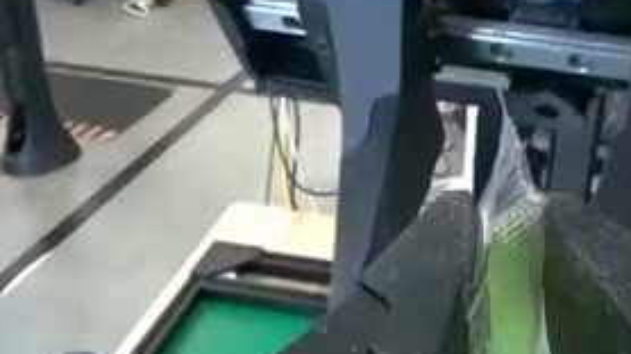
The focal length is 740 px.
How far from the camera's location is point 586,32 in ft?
0.548

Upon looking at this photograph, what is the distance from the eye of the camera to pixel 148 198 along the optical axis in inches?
103.48

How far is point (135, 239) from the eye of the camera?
7.948 feet

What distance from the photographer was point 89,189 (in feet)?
8.820

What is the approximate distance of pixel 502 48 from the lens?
0.175m

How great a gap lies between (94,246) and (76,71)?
141.1 centimetres

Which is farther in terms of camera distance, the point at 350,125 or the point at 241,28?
the point at 241,28

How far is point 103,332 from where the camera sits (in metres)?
2.081

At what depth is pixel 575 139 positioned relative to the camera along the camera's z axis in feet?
0.603

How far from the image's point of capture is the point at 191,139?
2975 millimetres

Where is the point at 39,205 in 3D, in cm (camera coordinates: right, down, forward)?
(-88.4, 8.2, 261.7)

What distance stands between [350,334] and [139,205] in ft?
8.486

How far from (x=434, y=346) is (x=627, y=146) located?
0.092 meters

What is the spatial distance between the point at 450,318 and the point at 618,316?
1.7 cm

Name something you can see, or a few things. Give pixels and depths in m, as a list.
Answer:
- pale greenish crinkly-wrapped sweet (511, 305): 0.104 m

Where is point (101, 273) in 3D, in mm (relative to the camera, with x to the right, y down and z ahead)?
(-600, 268, 2288)

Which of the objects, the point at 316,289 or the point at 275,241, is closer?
the point at 316,289

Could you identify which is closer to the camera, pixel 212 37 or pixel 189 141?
pixel 189 141
